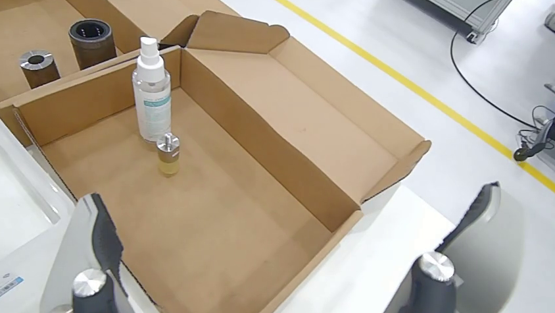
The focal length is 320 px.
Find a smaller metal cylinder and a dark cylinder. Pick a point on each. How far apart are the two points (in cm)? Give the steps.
Smaller metal cylinder: at (39, 68), depth ≈ 37.1 cm
Dark cylinder: at (92, 41), depth ≈ 39.0 cm
Difference in the image plane ≈ 6.8 cm
Depth difference = 39.0 - 37.1 = 1.9 cm
Straight-line distance = sqrt(difference in the image plane^2 + depth difference^2) = sqrt(6.8^2 + 1.9^2) = 7.1 cm
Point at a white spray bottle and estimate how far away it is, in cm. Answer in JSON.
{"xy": [151, 89], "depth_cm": 34.2}
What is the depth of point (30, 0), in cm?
50.5
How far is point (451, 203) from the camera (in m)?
1.398
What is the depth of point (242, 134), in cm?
43.1
